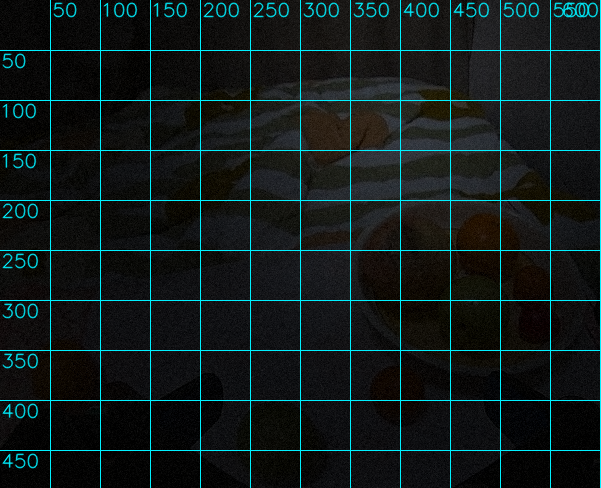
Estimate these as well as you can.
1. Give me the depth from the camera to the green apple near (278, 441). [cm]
roughly 21.7 centimeters
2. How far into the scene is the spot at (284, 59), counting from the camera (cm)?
roughly 132.8 centimeters
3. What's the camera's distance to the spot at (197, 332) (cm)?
roughly 33.5 centimeters
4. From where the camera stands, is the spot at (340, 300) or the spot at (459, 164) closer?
the spot at (340, 300)
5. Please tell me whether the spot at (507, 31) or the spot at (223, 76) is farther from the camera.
the spot at (223, 76)
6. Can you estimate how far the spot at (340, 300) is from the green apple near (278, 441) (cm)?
roughly 15.2 centimeters
